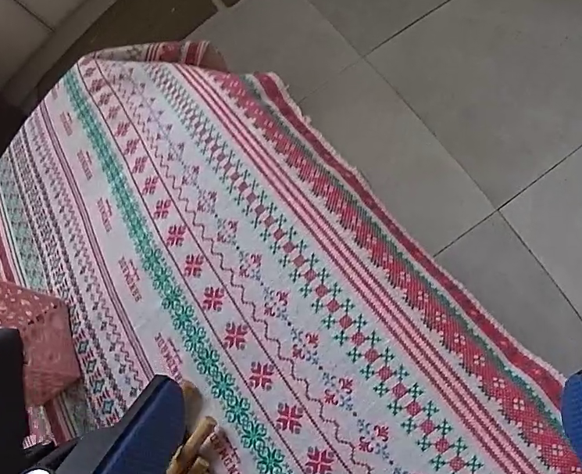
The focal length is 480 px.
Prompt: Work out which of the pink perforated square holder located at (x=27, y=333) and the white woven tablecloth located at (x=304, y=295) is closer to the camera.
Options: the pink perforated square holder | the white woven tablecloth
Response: the white woven tablecloth

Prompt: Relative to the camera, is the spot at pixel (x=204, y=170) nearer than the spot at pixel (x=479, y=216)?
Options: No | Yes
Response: Yes

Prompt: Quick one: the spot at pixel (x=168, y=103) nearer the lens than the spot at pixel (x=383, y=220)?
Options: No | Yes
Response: No

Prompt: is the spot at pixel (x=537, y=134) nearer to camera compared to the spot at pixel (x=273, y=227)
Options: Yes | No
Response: No

